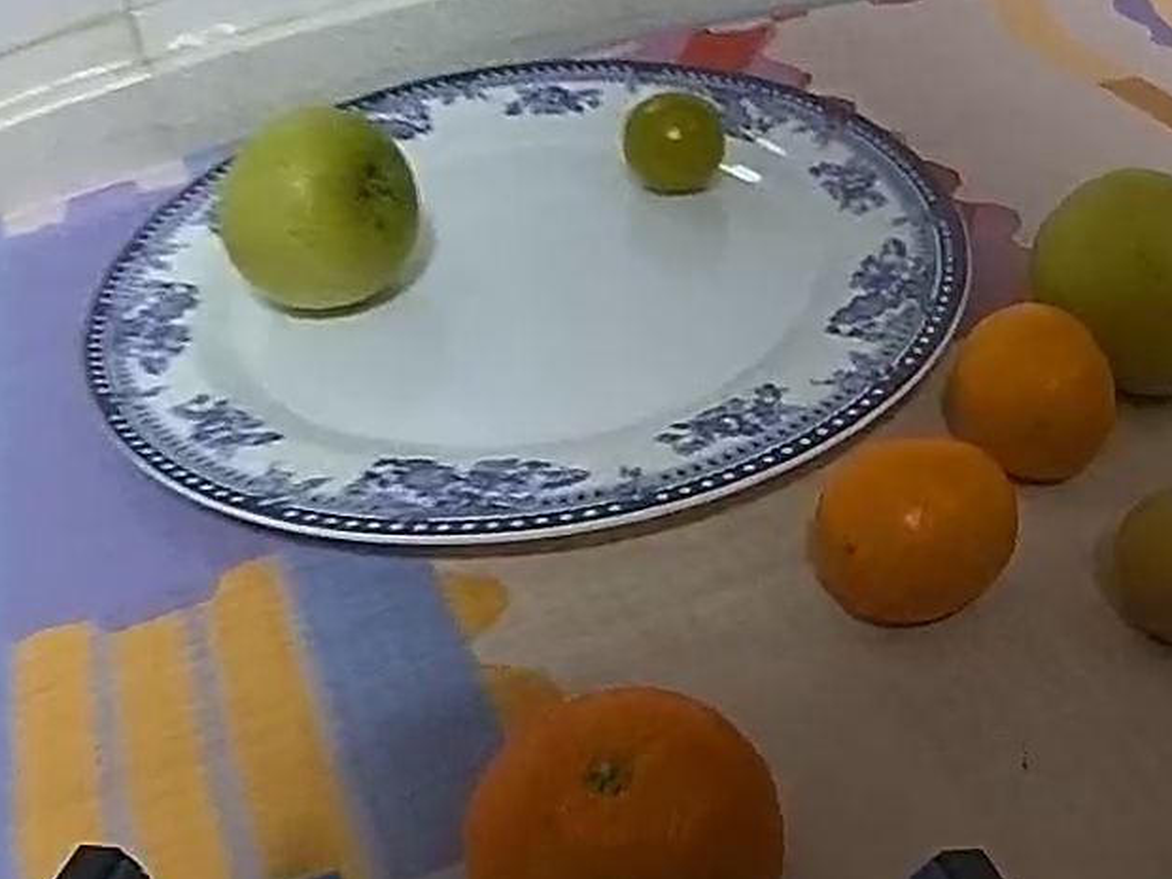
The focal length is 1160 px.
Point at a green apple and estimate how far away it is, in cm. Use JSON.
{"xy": [320, 210], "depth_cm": 25.7}
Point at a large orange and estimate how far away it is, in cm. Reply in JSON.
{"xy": [622, 838], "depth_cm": 13.7}
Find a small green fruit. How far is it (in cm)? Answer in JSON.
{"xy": [670, 144], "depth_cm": 29.7}
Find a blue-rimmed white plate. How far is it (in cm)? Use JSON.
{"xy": [789, 437], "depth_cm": 21.5}
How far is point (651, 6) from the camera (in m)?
0.368
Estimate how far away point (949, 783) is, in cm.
17.1
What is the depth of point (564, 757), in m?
0.145
